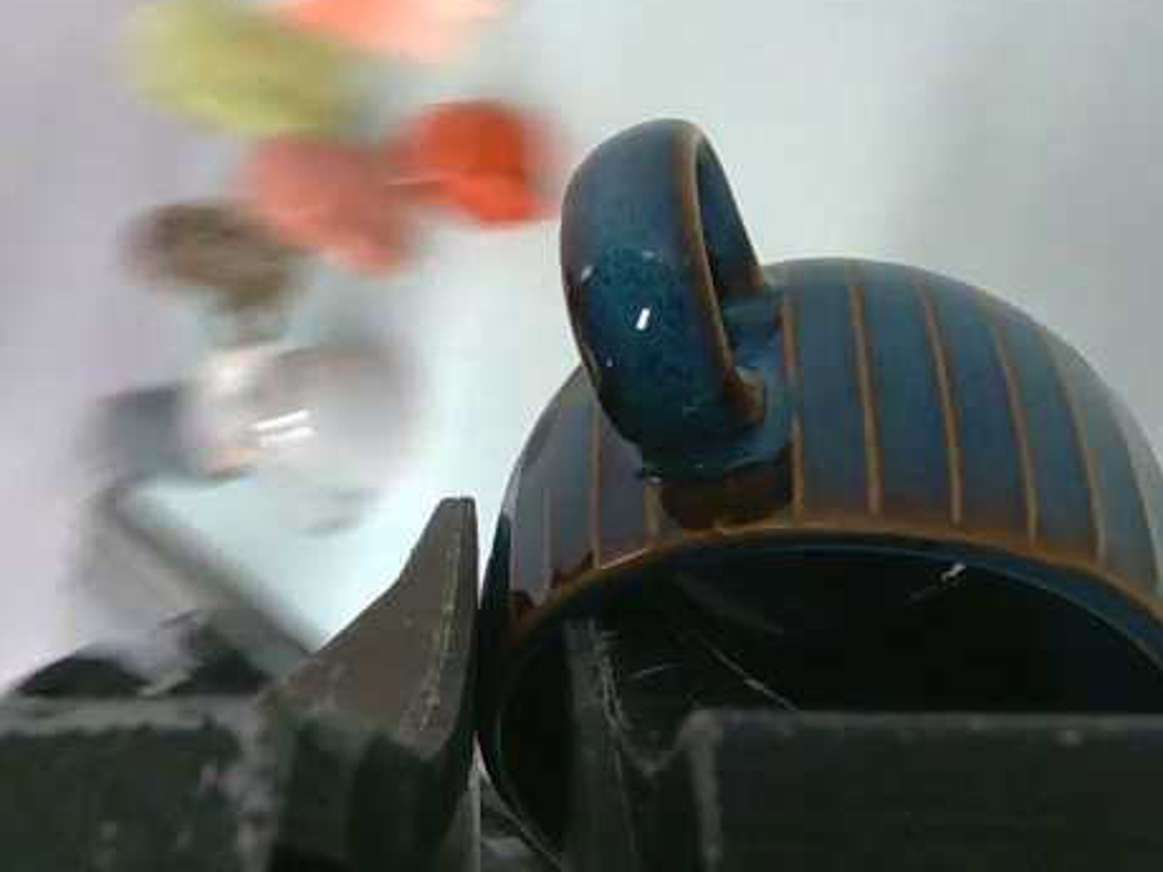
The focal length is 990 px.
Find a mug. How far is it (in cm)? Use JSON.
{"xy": [838, 463], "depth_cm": 9.2}
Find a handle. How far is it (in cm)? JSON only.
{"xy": [658, 254], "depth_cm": 8.7}
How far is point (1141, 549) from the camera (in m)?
0.094
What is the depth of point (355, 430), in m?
0.535
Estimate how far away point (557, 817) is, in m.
0.124
